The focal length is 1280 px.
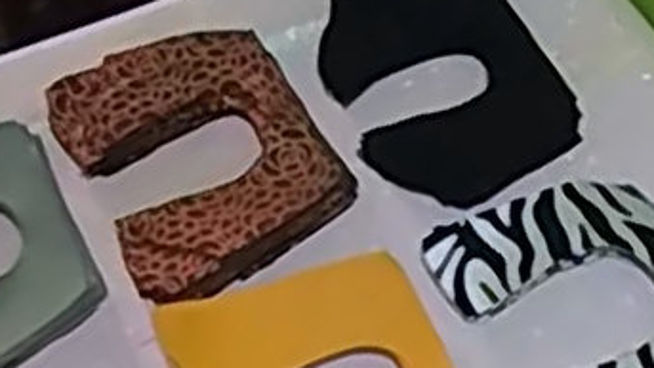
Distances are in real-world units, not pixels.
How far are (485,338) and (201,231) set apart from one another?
0.160 meters

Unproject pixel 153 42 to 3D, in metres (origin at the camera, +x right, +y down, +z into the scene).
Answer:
(-0.102, -0.083, 0.749)

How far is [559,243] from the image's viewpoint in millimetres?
681

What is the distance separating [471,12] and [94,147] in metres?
0.239

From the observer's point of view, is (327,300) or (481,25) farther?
(481,25)

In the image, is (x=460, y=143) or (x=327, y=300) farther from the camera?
(x=460, y=143)

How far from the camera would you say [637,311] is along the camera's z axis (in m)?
0.656

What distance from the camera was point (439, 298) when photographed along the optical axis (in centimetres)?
66.6

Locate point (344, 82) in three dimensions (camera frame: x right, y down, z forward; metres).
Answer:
(0.010, -0.060, 0.760)

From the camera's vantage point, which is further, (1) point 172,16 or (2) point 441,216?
(1) point 172,16

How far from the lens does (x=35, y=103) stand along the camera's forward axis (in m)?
0.733

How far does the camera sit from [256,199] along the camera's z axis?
2.276ft

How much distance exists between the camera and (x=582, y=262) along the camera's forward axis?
0.677 m

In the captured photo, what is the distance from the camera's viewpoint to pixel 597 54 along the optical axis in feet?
2.548

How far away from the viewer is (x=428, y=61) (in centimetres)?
76.1

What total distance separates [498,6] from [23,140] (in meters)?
0.290

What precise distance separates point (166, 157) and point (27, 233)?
0.310ft

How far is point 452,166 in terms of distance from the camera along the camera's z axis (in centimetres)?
72.4

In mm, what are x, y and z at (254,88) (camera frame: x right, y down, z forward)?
(-42, -55, 734)

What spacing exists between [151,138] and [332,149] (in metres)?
0.104

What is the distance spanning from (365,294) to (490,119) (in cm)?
14.0
